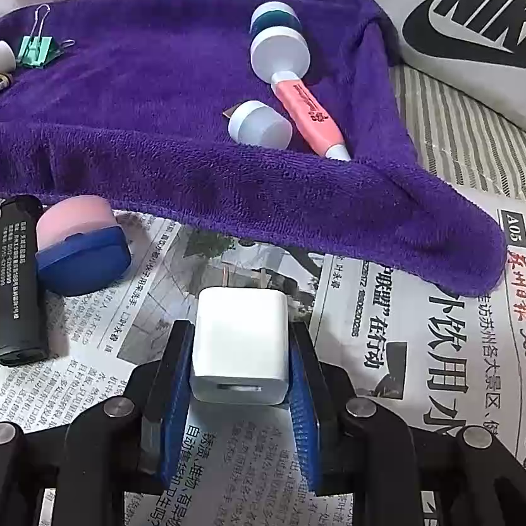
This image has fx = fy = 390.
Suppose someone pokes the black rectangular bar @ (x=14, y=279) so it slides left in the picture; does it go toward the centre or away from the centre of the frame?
away from the centre

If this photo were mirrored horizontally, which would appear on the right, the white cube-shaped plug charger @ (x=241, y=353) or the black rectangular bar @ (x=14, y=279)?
the black rectangular bar

